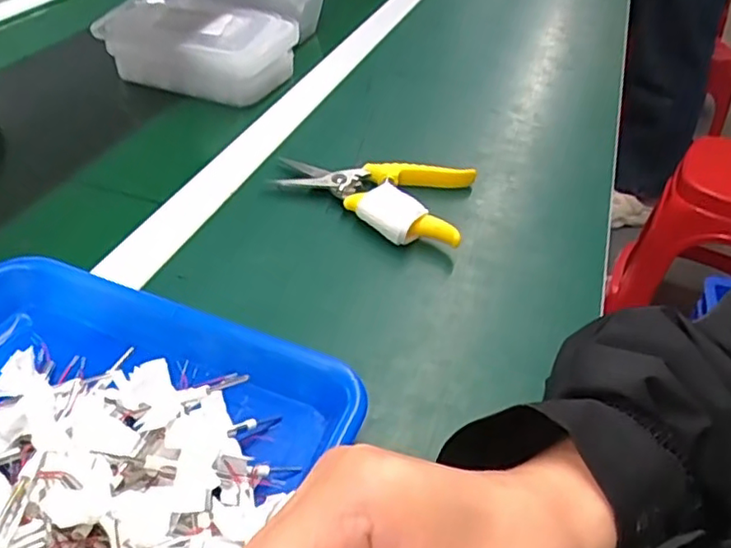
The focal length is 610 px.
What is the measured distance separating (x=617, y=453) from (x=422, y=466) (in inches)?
3.41

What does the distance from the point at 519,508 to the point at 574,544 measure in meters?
0.021

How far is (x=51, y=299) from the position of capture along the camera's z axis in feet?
1.235

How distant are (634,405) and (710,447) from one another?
0.116ft

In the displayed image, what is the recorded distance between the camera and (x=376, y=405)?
0.355 meters

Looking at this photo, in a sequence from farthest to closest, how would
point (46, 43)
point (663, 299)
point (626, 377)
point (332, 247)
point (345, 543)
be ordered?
1. point (663, 299)
2. point (46, 43)
3. point (332, 247)
4. point (626, 377)
5. point (345, 543)

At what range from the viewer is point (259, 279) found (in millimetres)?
431

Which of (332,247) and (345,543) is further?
(332,247)

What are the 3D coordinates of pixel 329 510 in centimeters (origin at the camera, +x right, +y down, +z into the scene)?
(-0.9, 6.2, 16.2)

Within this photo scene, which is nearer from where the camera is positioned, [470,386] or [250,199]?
[470,386]

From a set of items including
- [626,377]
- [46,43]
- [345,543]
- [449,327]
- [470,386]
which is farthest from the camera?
[46,43]

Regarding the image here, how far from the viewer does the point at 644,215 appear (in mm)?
1758

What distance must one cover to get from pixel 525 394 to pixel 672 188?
3.305ft

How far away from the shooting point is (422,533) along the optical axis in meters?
0.164

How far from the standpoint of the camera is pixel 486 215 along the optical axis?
50.4cm

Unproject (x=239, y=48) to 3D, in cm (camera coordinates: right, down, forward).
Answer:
(-12.3, -22.0, 59.8)

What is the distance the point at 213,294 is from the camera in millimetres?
420

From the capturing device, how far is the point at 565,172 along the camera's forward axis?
579 mm

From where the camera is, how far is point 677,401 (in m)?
0.267

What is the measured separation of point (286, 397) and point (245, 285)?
4.29 inches

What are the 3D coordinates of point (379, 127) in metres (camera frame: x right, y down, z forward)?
(0.016, -0.164, 0.687)

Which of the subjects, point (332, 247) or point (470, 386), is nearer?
point (470, 386)

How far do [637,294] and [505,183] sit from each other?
0.875 meters
